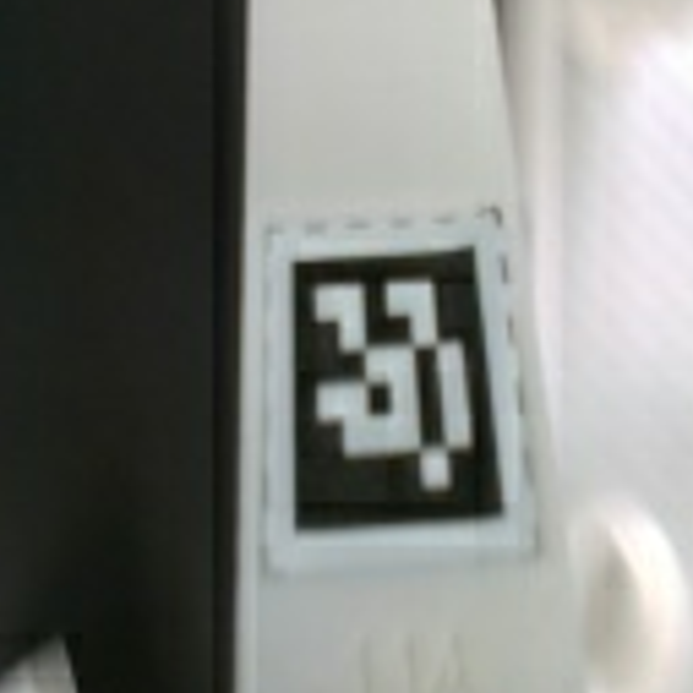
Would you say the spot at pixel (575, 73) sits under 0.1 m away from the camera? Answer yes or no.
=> no
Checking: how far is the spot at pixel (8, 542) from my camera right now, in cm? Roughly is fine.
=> 24
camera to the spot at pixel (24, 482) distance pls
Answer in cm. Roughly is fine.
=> 24
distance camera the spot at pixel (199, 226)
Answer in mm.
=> 241
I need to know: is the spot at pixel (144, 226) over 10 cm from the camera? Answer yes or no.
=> yes
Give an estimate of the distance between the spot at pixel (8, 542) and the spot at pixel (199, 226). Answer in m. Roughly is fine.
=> 0.07
